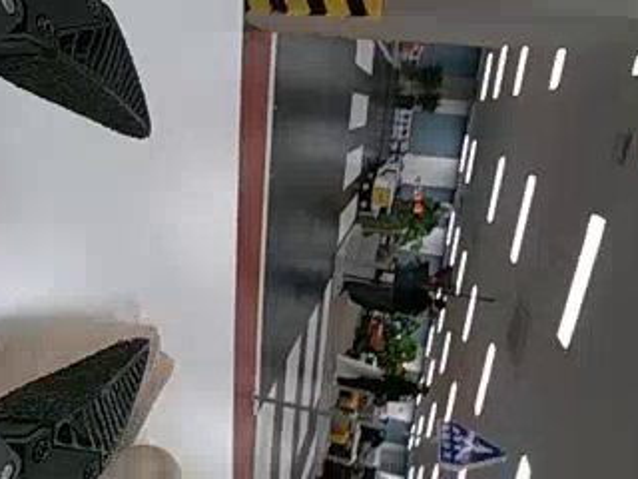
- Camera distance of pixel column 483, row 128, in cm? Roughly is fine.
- 1119 cm
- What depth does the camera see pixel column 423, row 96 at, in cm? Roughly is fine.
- 1388 cm
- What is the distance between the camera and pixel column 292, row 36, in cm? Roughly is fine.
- 329 cm
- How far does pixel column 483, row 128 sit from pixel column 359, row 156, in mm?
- 4870 mm
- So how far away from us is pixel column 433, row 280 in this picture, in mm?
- 6723 mm
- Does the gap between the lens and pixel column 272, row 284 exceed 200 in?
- no
